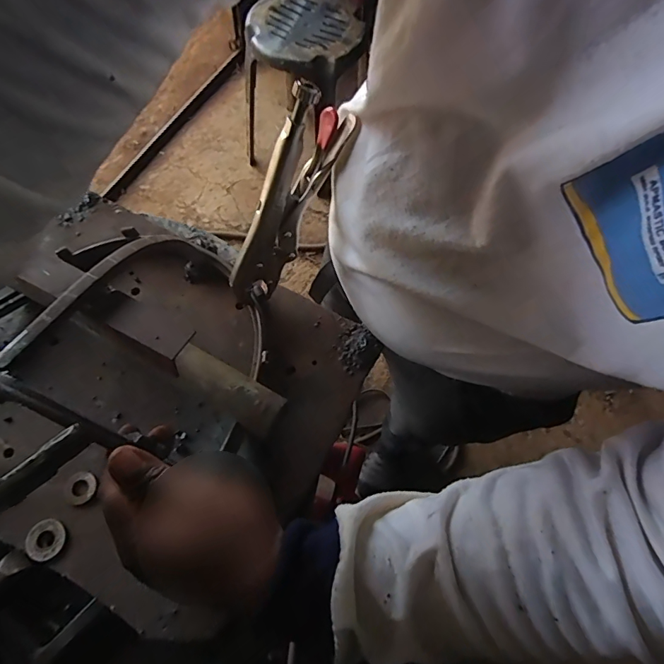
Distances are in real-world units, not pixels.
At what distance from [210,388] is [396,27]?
250 millimetres

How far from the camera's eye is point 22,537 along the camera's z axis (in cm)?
33.1

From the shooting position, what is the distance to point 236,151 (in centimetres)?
153.5

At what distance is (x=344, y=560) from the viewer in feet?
0.754

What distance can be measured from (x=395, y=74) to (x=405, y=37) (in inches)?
0.73

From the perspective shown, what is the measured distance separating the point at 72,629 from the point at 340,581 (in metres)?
0.235

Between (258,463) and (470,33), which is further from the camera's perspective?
(258,463)

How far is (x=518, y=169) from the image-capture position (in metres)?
0.194

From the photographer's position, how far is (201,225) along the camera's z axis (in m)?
1.449

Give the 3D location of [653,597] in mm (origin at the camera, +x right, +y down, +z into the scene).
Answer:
(143, 118, 197)

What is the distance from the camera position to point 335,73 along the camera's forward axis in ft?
3.811

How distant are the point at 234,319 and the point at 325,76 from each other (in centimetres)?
100.4

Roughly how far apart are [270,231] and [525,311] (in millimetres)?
184

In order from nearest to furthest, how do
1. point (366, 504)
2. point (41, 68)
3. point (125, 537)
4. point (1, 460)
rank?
point (41, 68), point (125, 537), point (366, 504), point (1, 460)

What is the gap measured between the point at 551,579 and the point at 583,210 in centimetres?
17.4

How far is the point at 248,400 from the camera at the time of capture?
1.065 feet

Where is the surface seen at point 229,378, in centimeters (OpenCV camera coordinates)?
(-7.8, 3.5, 33.5)

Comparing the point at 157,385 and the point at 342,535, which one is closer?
the point at 342,535

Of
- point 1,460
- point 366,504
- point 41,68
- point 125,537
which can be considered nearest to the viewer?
point 41,68

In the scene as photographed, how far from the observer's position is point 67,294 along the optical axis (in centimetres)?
28.1

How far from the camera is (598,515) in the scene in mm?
219

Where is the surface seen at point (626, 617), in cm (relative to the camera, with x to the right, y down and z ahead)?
(13.2, 12.7, 19.8)

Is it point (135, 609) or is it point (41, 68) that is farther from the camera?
point (135, 609)
